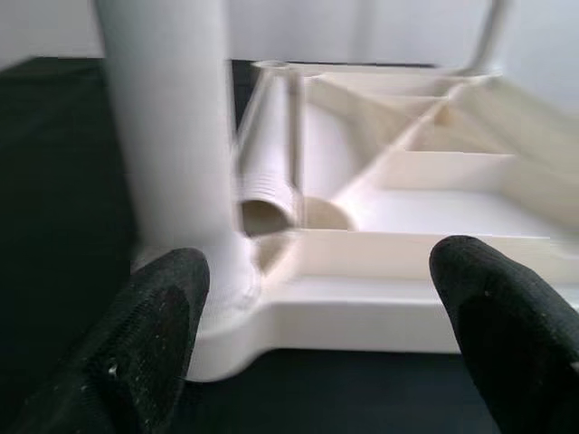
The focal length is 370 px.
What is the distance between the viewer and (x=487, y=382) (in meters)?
0.075

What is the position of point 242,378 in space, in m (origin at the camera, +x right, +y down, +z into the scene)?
(-0.022, 0.075, 0.165)

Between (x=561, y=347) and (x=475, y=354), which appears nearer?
(x=561, y=347)

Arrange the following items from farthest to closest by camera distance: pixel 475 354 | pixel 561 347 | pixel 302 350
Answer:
pixel 302 350 > pixel 475 354 > pixel 561 347

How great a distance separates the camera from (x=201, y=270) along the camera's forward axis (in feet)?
0.309

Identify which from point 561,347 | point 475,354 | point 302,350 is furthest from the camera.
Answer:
point 302,350

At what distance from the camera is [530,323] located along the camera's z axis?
63mm

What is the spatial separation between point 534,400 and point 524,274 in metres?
0.022

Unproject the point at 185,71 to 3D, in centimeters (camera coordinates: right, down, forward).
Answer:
(-3.2, -4.4, 11.3)

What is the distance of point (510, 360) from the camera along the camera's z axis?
6.8 centimetres

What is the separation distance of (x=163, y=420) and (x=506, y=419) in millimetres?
66

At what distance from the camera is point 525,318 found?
64mm

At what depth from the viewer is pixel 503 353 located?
7.1 cm

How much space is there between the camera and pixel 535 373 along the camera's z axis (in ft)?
0.203

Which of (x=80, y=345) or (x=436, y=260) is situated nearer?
(x=80, y=345)

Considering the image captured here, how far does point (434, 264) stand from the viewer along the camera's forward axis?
99 mm

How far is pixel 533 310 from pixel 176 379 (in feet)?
0.232

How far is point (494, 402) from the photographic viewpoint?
0.073 metres

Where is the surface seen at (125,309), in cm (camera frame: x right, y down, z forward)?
(-3.0, 1.8, 6.6)

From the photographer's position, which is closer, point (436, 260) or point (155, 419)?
point (155, 419)

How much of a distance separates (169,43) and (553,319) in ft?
0.374

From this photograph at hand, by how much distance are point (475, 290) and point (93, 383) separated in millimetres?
73

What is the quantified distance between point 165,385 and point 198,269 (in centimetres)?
2.8
